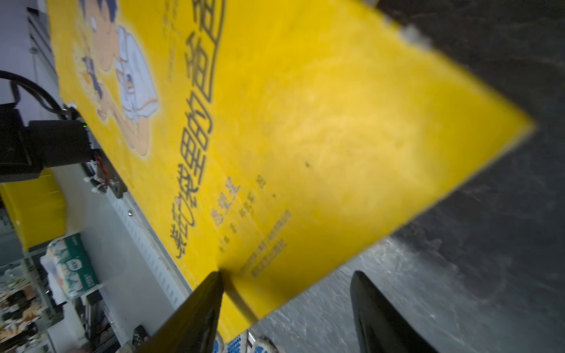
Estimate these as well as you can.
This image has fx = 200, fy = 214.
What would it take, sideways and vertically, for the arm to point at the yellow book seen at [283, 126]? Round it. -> The move is 0.00 metres right and 0.07 metres up.
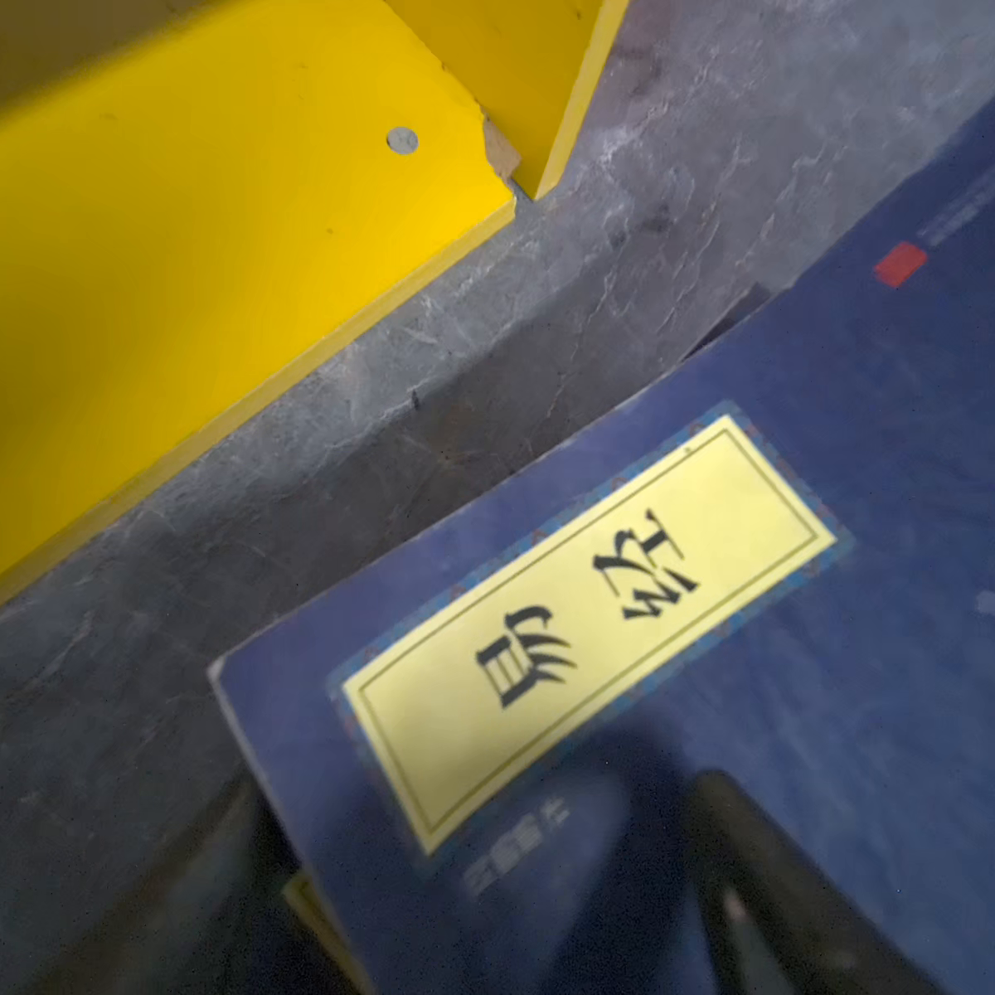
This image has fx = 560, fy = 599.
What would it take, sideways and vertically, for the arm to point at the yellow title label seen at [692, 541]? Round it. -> The move is 0.04 metres right and 0.03 metres up.
